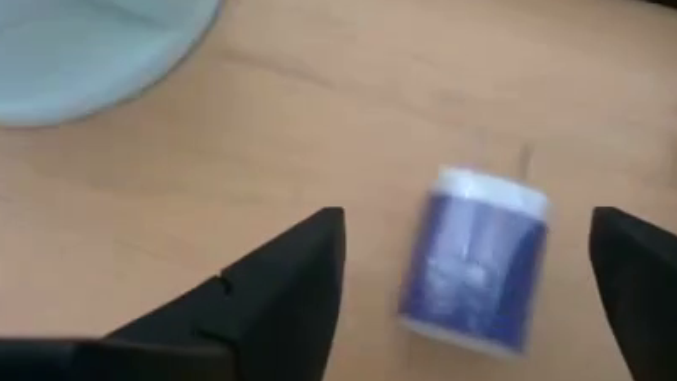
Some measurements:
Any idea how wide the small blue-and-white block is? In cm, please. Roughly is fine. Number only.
3
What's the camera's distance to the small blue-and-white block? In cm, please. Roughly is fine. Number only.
12
